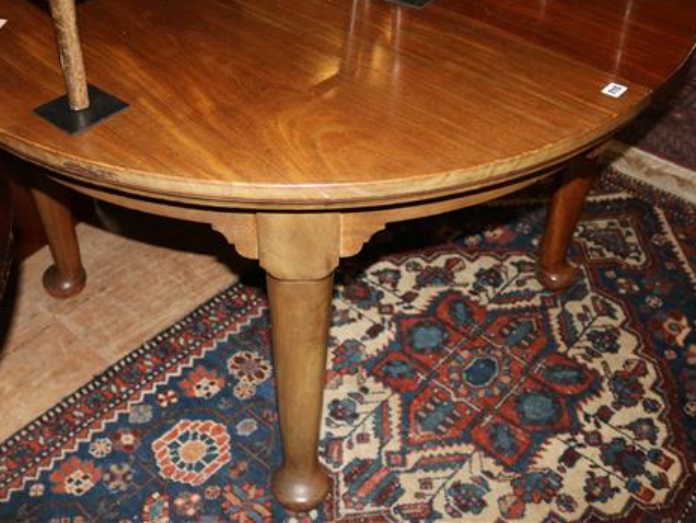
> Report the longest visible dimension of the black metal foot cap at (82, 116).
~0.14 m.
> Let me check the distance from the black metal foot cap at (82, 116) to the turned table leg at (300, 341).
~0.53 m.
